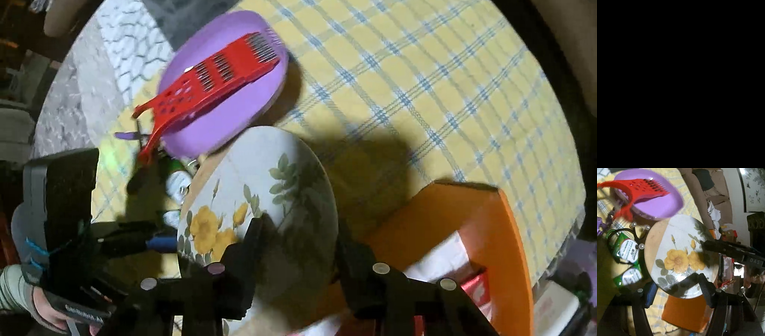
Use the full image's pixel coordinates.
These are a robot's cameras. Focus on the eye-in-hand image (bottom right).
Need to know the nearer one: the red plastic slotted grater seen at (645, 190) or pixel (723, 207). The red plastic slotted grater seen at (645, 190).
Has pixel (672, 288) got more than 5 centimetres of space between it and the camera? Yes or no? Yes.
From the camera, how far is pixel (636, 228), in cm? 10.0 centimetres.
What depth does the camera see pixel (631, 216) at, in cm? 9.2 centimetres.
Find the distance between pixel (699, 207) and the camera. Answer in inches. 31.3 inches.
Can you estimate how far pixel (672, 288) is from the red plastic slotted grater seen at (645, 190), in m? 0.153 metres.
